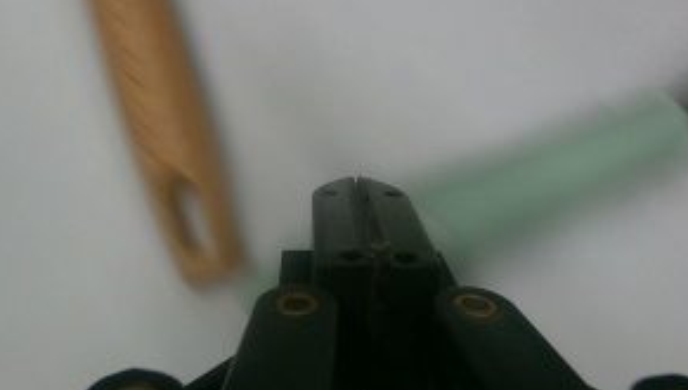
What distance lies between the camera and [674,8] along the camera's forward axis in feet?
0.642

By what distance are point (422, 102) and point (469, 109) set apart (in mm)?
15

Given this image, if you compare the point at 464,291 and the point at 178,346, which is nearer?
the point at 464,291

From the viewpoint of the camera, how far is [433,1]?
0.183 meters

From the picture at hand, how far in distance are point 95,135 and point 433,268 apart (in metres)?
0.115

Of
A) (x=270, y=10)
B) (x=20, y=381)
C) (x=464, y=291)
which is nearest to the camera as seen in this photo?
(x=464, y=291)

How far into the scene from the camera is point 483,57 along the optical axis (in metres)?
0.177

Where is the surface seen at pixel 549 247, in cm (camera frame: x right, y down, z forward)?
(6.0, 1.5, 15.5)

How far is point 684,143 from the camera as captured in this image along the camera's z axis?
0.573ft

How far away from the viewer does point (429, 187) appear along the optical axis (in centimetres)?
15.6

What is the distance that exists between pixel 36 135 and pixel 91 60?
30 millimetres

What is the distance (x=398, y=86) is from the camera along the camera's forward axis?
0.168 m

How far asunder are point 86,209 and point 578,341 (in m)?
0.142

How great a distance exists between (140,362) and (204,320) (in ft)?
0.063

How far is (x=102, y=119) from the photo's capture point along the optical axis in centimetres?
15.1

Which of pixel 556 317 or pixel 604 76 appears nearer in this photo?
pixel 556 317

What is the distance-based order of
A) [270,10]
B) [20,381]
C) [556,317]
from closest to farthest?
[20,381], [556,317], [270,10]

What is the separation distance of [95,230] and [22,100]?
4.9cm

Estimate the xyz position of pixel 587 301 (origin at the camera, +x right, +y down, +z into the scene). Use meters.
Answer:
(0.069, 0.030, 0.150)

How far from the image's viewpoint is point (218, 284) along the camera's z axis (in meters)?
0.138

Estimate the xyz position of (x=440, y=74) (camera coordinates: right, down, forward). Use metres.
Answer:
(0.031, -0.040, 0.172)

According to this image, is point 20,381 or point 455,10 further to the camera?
point 455,10

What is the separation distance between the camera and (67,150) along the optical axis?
5.73 inches
